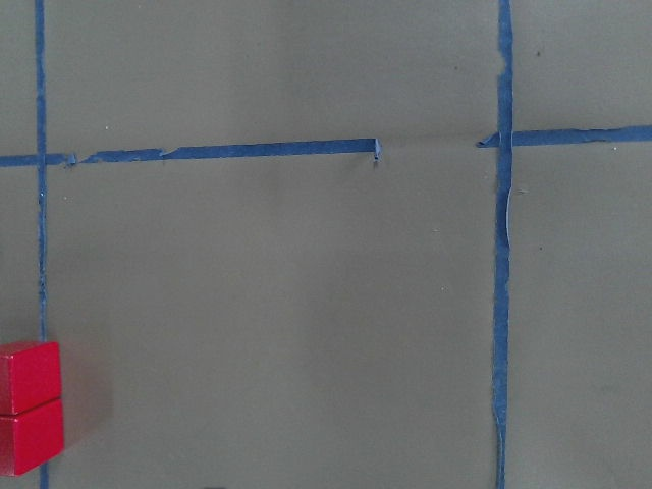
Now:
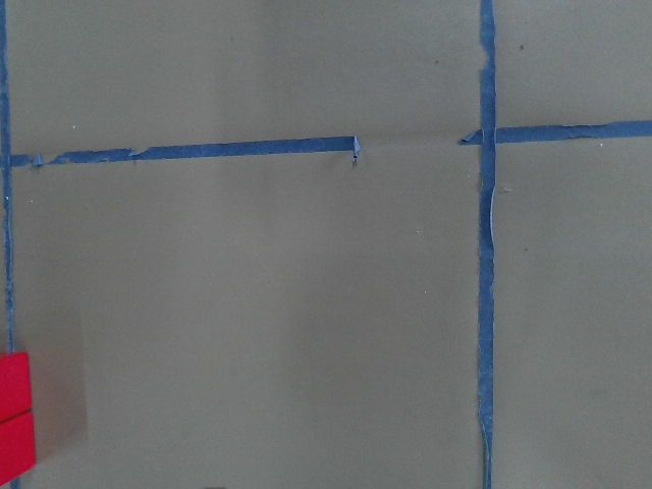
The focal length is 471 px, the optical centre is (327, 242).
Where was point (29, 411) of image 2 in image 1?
[58, 398]
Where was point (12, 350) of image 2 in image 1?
[44, 340]
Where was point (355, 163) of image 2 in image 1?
[375, 164]
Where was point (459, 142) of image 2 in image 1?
[477, 144]
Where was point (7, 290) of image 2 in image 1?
[41, 283]
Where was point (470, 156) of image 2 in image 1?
[487, 158]
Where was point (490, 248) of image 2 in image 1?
[506, 246]
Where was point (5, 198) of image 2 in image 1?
[40, 194]
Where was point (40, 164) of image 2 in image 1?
[74, 163]
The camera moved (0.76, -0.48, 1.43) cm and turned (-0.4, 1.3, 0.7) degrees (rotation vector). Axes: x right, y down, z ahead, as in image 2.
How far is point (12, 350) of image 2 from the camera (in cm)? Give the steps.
In image 1: (44, 340)
Lens distortion: small
Corrected for the turn = (44, 340) rotated by (0.4, -1.3, -0.7) degrees = (31, 341)
Disparity in x = 31 - 12 = 19 px
Pixels from centre = 31 - 327 = -296 px
Depth = (focal length * move right - pixels from centre * move ahead) / disparity = (471 * 0.76 - (-296) * 1.43) / 19 = (357.96 - (-423.28)) / 19 = 781.24 / 19 = 41.1 cm
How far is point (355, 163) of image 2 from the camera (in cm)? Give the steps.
In image 1: (375, 164)
Lens distortion: small
Corrected for the turn = (375, 164) rotated by (0.4, -1.3, -0.7) degrees = (363, 160)
Disparity in x = 363 - 355 = 8 px, too small to triangulate
Depth by eye ≈ 34.0 cm
